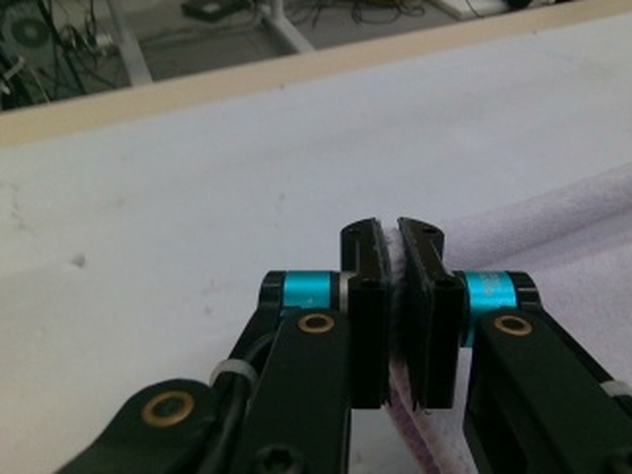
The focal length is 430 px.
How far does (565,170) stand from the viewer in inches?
7.97

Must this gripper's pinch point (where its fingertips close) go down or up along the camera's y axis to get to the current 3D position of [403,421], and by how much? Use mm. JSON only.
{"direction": "down", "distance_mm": 34}

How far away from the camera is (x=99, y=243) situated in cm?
17.8

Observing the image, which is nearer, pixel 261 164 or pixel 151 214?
pixel 151 214

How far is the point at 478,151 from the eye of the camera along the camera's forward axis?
8.42 inches

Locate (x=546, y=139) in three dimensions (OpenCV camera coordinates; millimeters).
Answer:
(123, -52, 220)

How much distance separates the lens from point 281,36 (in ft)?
5.557

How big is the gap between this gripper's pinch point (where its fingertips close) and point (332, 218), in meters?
0.074

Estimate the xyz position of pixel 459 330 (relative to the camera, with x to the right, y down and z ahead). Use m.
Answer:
(0.027, 0.018, 0.078)

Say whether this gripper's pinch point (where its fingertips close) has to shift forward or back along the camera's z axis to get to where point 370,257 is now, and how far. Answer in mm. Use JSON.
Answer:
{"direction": "back", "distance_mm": 22}

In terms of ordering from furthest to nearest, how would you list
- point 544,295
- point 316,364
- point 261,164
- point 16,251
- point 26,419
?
point 261,164 → point 16,251 → point 544,295 → point 26,419 → point 316,364

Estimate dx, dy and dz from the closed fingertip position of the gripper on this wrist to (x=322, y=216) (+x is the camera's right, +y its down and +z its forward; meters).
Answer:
(-0.014, -0.016, 0.072)

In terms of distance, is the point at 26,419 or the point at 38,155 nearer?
the point at 26,419

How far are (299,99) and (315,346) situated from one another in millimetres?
207

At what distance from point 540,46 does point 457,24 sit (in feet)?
0.292

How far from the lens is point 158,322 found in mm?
152

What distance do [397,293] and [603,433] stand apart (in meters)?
0.048

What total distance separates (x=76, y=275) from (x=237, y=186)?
74 millimetres

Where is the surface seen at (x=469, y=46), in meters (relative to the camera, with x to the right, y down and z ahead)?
(0.108, -0.135, 0.295)

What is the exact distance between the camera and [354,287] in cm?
8.1

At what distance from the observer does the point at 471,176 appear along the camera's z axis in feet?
0.659

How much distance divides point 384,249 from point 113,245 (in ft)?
0.411

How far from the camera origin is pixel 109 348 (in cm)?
14.7

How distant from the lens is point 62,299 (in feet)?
0.527

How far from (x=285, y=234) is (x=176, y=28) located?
1965 millimetres

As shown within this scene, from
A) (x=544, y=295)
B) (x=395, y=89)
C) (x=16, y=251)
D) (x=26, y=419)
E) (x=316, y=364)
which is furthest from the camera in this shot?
(x=395, y=89)

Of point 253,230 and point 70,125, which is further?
point 70,125
